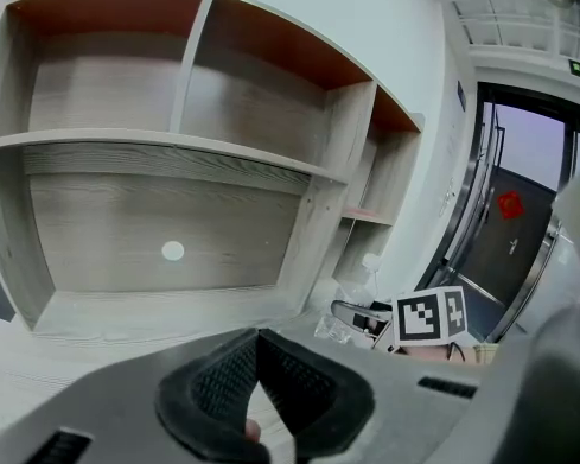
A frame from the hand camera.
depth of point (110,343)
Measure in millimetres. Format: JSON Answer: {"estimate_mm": 180}
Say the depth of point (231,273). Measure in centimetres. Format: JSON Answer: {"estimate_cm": 44.1}
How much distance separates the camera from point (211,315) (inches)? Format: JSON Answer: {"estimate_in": 13.5}
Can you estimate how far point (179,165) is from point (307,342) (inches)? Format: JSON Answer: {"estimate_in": 13.1}
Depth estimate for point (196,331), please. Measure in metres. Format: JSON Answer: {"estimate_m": 0.288}
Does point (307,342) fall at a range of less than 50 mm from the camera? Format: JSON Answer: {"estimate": false}
